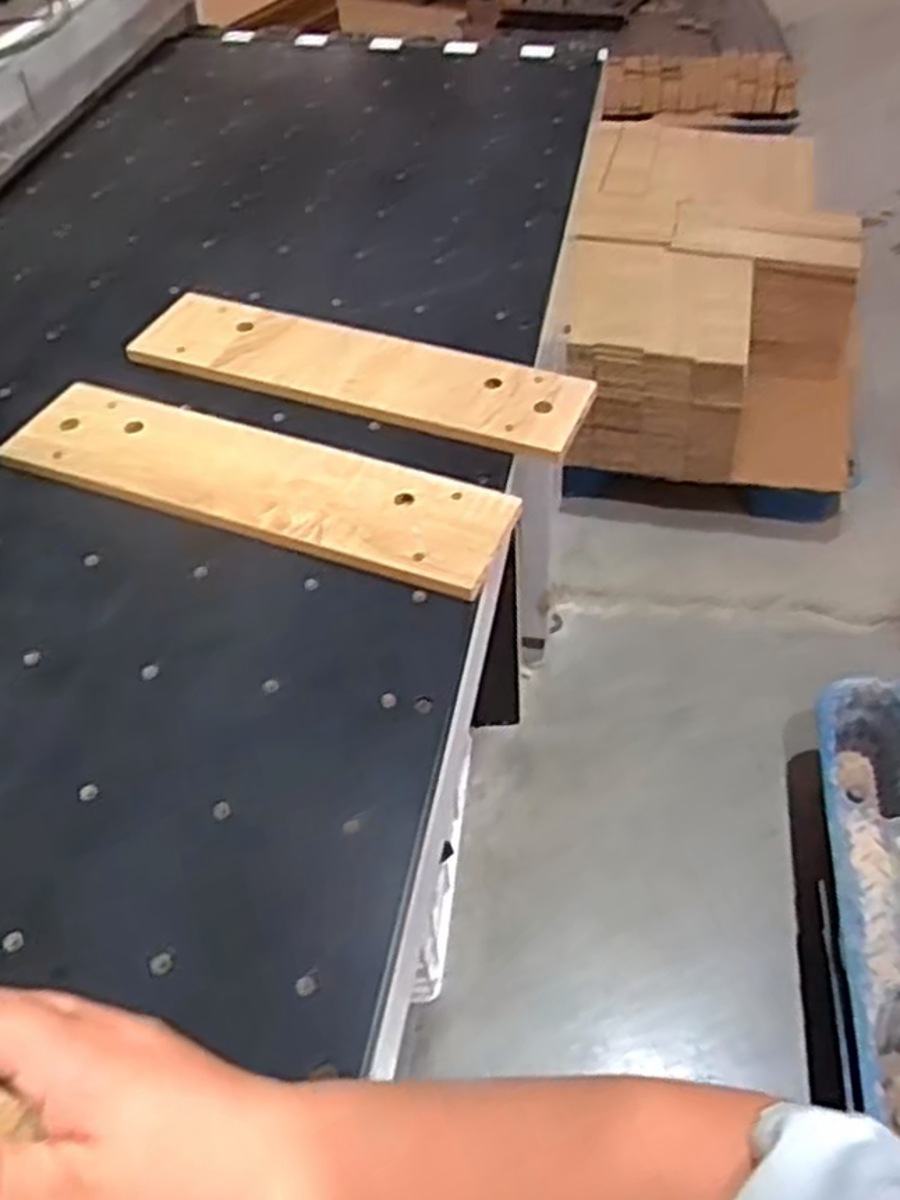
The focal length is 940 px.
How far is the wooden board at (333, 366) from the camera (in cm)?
75.0
